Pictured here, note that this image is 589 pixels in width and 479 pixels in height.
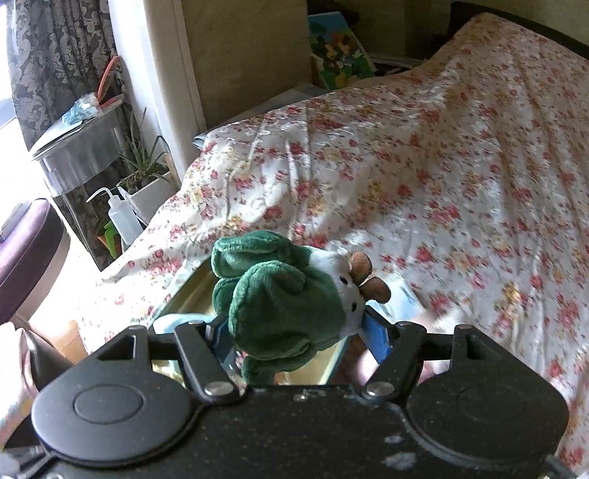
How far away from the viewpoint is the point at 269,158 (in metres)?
0.37

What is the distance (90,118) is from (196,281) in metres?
0.56

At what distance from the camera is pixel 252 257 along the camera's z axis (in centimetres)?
11.2

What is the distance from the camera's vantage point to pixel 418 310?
270 mm

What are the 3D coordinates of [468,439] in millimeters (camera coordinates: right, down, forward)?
(32, 38, 36)

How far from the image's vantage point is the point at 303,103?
0.46 meters

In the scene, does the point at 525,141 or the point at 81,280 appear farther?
the point at 81,280

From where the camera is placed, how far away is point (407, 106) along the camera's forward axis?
50.9 centimetres

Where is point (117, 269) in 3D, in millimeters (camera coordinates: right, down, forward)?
(-292, 43, 364)

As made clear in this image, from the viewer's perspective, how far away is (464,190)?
404 mm

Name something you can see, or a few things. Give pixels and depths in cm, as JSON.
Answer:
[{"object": "green plush toy", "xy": [272, 294], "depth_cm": 9.8}, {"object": "planter", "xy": [146, 191], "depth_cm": 54.1}, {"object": "wash bottle", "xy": [122, 216], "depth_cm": 54.9}]

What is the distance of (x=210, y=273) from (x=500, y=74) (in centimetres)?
86.8

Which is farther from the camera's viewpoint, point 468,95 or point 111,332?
point 468,95

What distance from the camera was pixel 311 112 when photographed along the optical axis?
439 millimetres

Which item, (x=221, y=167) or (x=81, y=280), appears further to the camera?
(x=81, y=280)

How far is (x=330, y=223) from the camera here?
1.198ft

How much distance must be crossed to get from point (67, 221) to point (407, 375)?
3.628 feet

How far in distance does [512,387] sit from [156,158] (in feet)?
2.35
